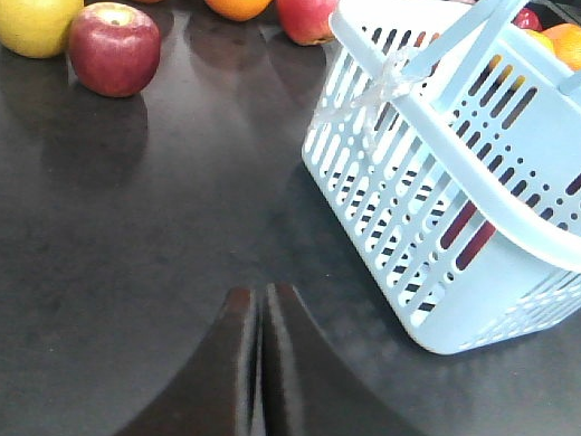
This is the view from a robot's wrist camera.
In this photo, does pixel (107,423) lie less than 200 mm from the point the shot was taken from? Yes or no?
No
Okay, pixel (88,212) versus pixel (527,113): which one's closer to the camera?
Pixel (88,212)
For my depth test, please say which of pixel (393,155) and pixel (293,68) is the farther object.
Pixel (293,68)
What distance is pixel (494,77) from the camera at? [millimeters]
Approximately 510 mm
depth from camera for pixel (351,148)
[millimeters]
Approximately 428 mm
